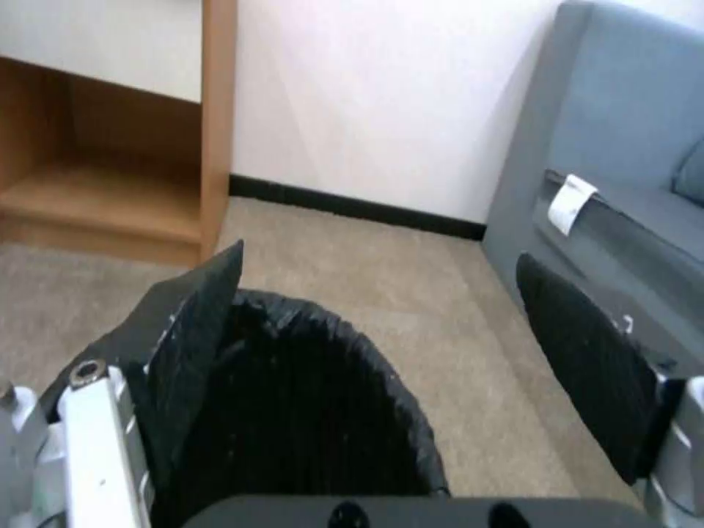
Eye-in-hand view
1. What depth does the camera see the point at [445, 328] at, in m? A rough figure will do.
0.83 m.
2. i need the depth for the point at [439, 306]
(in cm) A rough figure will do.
89 cm.
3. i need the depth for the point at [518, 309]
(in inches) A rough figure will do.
38 in.
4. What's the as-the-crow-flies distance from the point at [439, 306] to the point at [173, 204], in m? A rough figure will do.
0.64 m.
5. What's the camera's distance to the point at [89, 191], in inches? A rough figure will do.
29 in.
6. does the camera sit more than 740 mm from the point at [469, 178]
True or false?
True.
